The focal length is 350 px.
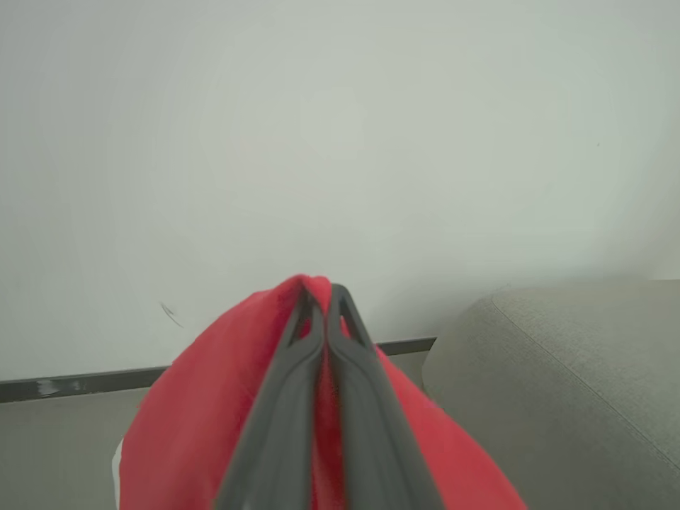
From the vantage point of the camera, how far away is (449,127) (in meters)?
0.619

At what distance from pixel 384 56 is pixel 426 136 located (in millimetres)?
154

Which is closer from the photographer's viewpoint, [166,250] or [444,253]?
[166,250]

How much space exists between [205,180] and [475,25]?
0.483m

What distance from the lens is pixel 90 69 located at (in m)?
0.404

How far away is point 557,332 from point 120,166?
682 millimetres

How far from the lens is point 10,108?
1.280 ft

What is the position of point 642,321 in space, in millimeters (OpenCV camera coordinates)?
(526, 115, 585)

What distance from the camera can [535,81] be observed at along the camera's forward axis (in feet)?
2.075

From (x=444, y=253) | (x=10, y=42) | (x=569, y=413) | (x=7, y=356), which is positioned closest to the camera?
(x=10, y=42)

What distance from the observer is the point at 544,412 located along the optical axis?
471mm

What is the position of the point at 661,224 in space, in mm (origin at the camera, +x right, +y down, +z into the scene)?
(1027, -97, 1087)

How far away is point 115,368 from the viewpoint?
2.022 ft

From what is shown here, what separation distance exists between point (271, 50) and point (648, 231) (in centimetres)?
124.4

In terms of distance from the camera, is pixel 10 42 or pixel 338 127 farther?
pixel 338 127

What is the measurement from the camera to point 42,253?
18.77 inches

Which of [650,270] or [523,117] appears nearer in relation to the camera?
[523,117]

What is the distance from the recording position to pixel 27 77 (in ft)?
1.260

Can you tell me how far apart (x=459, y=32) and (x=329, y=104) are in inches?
9.15

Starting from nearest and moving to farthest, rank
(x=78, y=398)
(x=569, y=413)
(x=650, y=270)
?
(x=569, y=413) < (x=78, y=398) < (x=650, y=270)

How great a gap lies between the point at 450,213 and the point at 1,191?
736 mm

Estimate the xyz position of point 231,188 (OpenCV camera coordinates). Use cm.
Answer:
(-16.8, -10.3, 53.6)

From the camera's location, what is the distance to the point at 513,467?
49.6 centimetres
